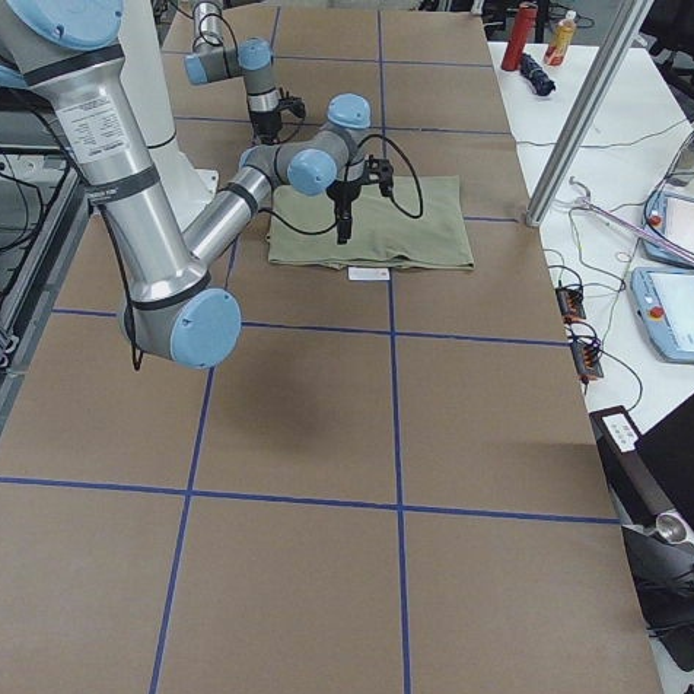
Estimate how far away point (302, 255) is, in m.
1.360
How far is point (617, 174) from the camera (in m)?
1.735
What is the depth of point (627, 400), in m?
1.247
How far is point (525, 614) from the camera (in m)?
0.903
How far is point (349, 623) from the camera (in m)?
0.895
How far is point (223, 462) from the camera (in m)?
1.057
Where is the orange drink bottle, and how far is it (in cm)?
(562, 38), 203.8 cm
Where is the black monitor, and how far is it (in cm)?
(691, 478), 90.3 cm
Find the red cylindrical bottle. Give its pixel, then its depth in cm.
(519, 35), 197.4 cm
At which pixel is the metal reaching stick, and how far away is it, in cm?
(608, 219), 160.5 cm
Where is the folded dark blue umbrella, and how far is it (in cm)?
(529, 67), 204.1 cm
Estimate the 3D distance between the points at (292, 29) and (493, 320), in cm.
147.3
